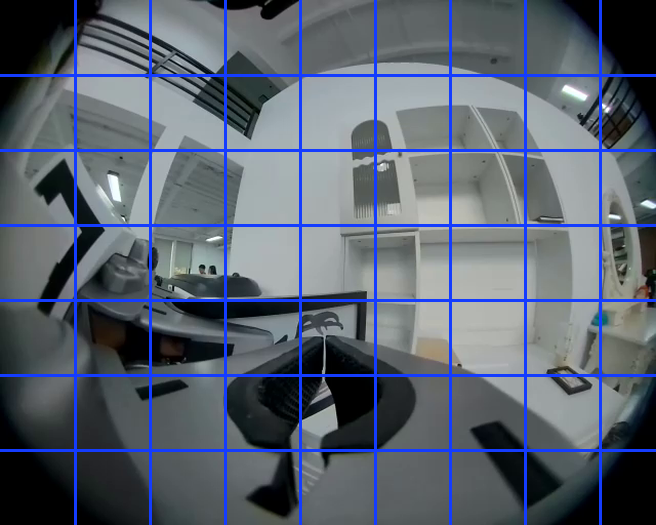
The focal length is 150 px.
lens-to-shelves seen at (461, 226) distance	429 millimetres
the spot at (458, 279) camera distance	610 millimetres
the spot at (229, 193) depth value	2270 millimetres
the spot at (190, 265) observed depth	5138 millimetres
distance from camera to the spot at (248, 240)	1335 millimetres
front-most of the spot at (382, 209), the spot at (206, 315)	the spot at (206, 315)
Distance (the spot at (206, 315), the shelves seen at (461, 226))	665 millimetres
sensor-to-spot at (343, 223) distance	618 millimetres
